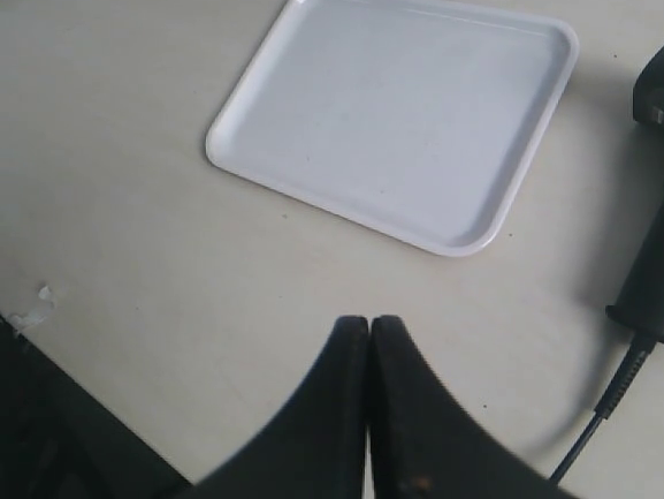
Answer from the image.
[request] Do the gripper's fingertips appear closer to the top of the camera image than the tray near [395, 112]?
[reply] no
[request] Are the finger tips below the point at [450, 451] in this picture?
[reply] no
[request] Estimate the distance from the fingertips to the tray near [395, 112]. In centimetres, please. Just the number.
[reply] 33.5
